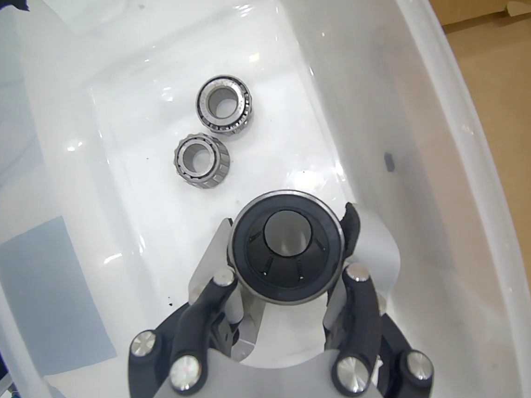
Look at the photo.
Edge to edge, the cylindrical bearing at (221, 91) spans 3.8 centimeters.
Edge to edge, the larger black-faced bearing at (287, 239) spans 5.0 centimeters.
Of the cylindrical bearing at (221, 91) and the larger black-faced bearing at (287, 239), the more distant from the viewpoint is the cylindrical bearing.
